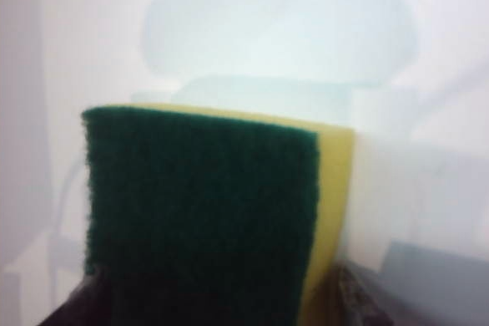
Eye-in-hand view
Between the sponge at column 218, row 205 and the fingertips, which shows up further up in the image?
The sponge at column 218, row 205.
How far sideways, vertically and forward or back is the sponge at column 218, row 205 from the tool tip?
Left 0.2 centimetres / up 1.5 centimetres / forward 0.8 centimetres.
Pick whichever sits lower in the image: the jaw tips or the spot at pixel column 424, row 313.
The spot at pixel column 424, row 313.
